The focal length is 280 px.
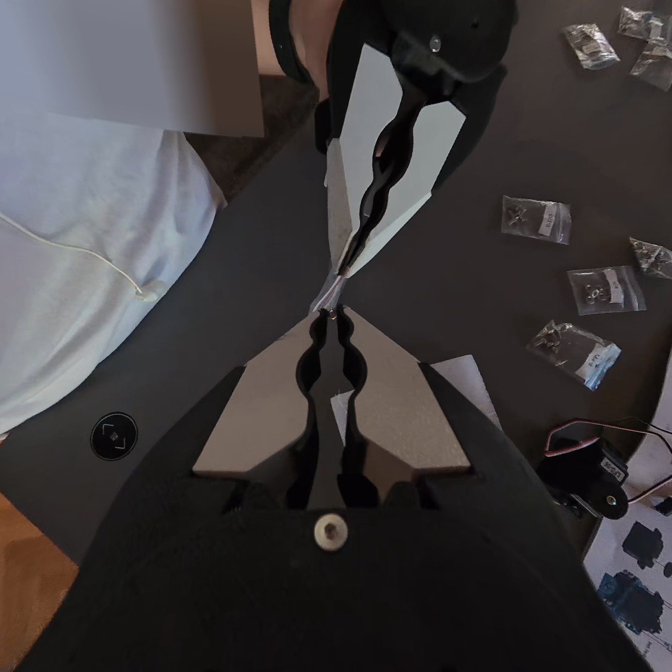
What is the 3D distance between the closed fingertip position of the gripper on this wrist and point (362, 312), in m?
0.090

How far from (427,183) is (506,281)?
0.469ft

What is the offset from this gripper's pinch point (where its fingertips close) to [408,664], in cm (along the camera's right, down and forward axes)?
(1.1, 5.7, -11.6)

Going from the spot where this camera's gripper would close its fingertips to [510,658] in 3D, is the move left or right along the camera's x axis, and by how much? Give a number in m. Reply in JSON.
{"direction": "right", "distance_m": 0.025}

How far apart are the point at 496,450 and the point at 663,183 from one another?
0.381 meters

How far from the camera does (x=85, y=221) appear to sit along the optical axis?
156 millimetres

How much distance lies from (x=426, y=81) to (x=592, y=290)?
222mm

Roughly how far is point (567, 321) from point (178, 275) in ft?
1.078

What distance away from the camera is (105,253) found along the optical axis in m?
0.171

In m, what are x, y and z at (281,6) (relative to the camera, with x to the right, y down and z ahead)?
(-0.035, -0.215, 0.184)

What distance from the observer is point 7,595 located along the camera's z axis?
3.545 feet

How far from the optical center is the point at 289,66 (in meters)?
0.208

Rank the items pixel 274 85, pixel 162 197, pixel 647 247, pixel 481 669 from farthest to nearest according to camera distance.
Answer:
pixel 274 85
pixel 647 247
pixel 162 197
pixel 481 669

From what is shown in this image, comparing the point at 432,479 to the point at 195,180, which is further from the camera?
the point at 195,180

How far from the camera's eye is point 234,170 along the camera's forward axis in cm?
146.9

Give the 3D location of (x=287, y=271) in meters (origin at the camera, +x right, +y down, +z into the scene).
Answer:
(-0.042, -0.056, 0.245)

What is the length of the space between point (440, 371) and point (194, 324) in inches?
7.99

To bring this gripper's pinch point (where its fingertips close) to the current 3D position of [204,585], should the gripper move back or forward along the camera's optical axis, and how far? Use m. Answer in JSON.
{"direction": "back", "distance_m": 0.109}

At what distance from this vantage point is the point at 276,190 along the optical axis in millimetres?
261

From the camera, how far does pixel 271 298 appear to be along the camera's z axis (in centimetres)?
24.0

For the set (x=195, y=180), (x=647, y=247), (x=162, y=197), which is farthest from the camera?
(x=647, y=247)

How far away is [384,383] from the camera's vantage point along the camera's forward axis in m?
0.088

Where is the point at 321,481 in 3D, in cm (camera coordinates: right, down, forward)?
(-1.1, 10.9, 21.1)

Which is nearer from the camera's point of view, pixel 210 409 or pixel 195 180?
pixel 210 409

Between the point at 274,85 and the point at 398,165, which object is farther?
the point at 274,85

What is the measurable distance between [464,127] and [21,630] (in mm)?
1967

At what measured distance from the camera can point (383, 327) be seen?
23.7cm
